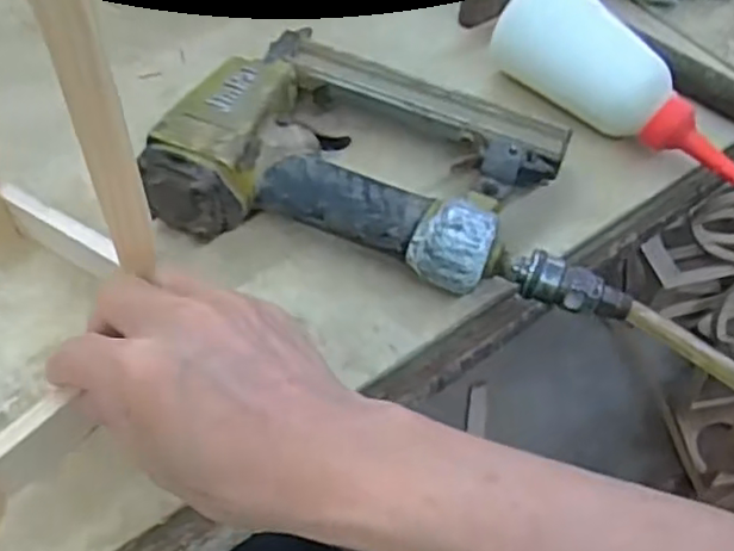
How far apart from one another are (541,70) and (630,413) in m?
0.750

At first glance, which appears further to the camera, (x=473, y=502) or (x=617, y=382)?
(x=617, y=382)

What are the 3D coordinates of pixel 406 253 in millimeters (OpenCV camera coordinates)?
(19, -10, 360)

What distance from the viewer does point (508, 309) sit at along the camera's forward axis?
40.7cm

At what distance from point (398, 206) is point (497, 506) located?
16.7cm

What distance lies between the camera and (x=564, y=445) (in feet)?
3.490

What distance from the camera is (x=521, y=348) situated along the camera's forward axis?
1.056 metres

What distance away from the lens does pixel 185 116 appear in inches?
14.54

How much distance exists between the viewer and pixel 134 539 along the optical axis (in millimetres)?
299

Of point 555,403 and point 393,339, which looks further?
point 555,403

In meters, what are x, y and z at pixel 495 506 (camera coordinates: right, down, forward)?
(0.039, 0.070, 0.232)

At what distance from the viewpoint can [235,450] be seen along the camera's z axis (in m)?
0.240

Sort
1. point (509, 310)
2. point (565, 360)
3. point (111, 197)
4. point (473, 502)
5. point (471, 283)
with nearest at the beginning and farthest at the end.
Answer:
point (473, 502)
point (111, 197)
point (471, 283)
point (509, 310)
point (565, 360)

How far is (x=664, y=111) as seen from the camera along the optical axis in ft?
1.383

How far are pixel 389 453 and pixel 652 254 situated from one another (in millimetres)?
991

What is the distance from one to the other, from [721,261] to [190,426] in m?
1.131

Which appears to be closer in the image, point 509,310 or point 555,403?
point 509,310

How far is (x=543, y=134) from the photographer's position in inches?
16.31

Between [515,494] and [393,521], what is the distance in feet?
0.126

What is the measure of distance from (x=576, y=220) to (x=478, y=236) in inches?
3.49

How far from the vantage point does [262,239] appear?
15.30 inches

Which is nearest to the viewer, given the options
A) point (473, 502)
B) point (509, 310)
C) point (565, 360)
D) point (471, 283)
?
point (473, 502)

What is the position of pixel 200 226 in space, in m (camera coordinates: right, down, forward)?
(-0.081, -0.024, 0.373)
